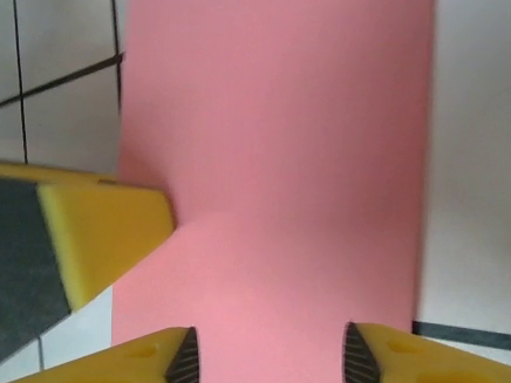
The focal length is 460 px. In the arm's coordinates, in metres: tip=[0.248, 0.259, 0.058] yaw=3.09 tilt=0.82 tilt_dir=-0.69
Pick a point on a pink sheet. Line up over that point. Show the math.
Pink sheet: at (281, 27)
Where the gripper would land: (383, 297)
Offset right in the picture ~ -0.032 m
Offset up in the picture ~ 0.081 m
Picture right, in the arm's axes = (cos(yaw), sin(yaw)) = (cos(3.09), sin(3.09)) = (-0.999, 0.052)
Picture up, in the arm's axes = (-sin(yaw), cos(yaw)) = (-0.052, -0.999)
Move = offset right * picture right + offset up * picture up = -0.032 * (-0.999, 0.052) + 0.081 * (-0.052, -0.999) = (0.028, -0.083) m
Target = tip + move = (0.248, 0.259) + (0.028, -0.083) = (0.276, 0.176) m
Distance to move = sqrt(0.028**2 + (-0.083)**2) = 0.088 m
Lined up already (within 0.02 m)? 0.088 >= 0.02, so no
